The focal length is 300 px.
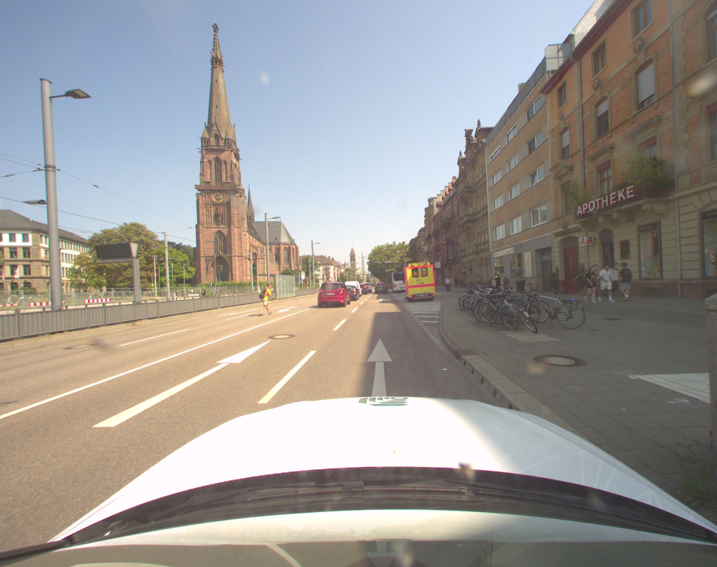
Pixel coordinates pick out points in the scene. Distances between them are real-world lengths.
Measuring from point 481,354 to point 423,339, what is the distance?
8.23 feet

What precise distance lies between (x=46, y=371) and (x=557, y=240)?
25.9 meters

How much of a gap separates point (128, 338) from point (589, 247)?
937 inches

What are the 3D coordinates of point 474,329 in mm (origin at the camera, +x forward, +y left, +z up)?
(8326, -3284, -1284)

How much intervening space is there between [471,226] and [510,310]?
35.4m

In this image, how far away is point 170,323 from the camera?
1545 centimetres

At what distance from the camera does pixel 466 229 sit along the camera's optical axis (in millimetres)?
42672

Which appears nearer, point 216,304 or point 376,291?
point 216,304

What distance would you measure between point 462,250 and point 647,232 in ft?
110

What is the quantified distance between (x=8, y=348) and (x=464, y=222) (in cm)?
4104

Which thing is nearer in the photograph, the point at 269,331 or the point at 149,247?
the point at 269,331

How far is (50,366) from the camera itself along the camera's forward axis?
23.0 feet

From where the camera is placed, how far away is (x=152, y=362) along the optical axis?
6.55m

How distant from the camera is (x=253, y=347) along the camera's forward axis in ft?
24.6

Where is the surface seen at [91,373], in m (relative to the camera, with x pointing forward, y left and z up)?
(5.98, 4.90, -1.64)

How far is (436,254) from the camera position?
6391 cm

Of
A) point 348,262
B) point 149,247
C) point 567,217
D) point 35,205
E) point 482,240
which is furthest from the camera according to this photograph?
point 149,247

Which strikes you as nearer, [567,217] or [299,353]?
[299,353]

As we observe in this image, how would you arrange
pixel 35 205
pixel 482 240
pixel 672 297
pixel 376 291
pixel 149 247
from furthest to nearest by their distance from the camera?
1. pixel 149 247
2. pixel 376 291
3. pixel 482 240
4. pixel 672 297
5. pixel 35 205

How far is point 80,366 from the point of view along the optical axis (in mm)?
6689

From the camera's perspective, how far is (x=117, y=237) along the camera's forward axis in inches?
2974

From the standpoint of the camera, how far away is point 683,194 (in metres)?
11.8

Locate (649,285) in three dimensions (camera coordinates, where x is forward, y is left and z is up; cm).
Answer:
(1398, -1436, -11)
